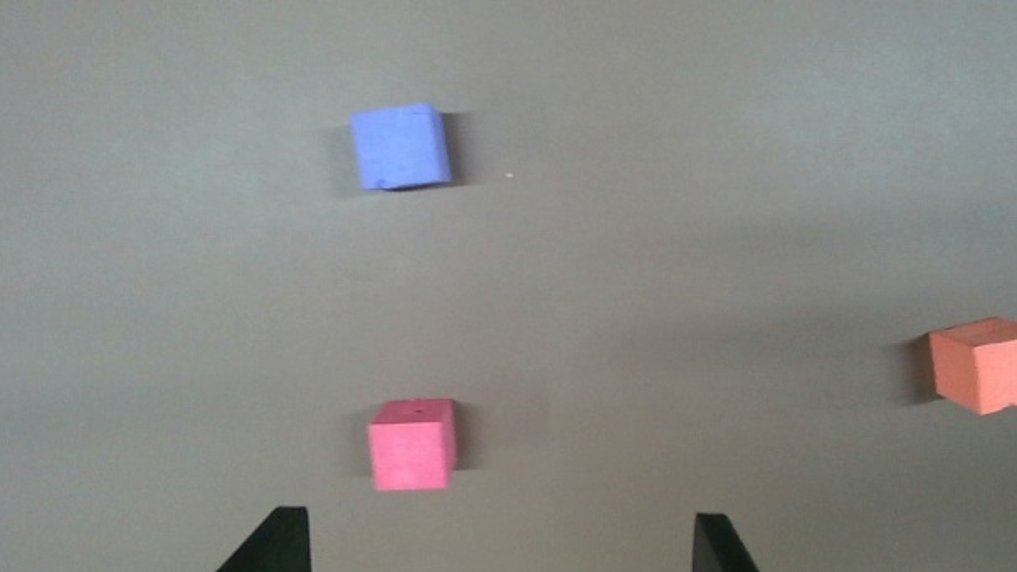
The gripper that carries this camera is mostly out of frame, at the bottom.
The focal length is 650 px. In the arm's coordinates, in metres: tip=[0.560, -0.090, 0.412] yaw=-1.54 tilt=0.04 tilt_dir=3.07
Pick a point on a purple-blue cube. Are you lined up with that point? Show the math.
Purple-blue cube: pixel (400, 148)
Spot straight below the gripper: (534, 311)
Offset right in the image ~ -0.097 m
Offset up in the image ~ 0.136 m
Image right, in the arm's axes = (cos(yaw), sin(yaw)) = (cos(-1.54), sin(-1.54)) = (0.031, -1.000)
Image up, in the arm's axes = (-sin(yaw), cos(yaw)) = (1.000, 0.031)
Move = offset right * image right + offset up * image up = -0.097 * (0.031, -1.000) + 0.136 * (1.000, 0.031) = (0.133, 0.101) m
Goal = tip + move = (0.560, -0.090) + (0.133, 0.101) = (0.693, 0.011) m
Distance to move = sqrt(0.133**2 + 0.101**2) = 0.167 m
Lined up (within 0.02 m)? 0.167 >= 0.02, so no
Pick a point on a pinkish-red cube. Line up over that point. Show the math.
Pinkish-red cube: pixel (412, 431)
Spot straight below the gripper: (534, 311)
Offset right in the image ~ -0.101 m
Offset up in the image ~ -0.090 m
Image right, in the arm's axes = (cos(yaw), sin(yaw)) = (cos(-1.54), sin(-1.54)) = (0.031, -1.000)
Image up, in the arm's axes = (-sin(yaw), cos(yaw)) = (1.000, 0.031)
Move = offset right * image right + offset up * image up = -0.101 * (0.031, -1.000) + (-0.090) * (1.000, 0.031) = (-0.093, 0.098) m
Goal = tip + move = (0.560, -0.090) + (-0.093, 0.098) = (0.467, 0.008) m
Distance to move = sqrt((-0.093)**2 + 0.098**2) = 0.135 m
Already lined up (within 0.02 m)? 0.135 >= 0.02, so no
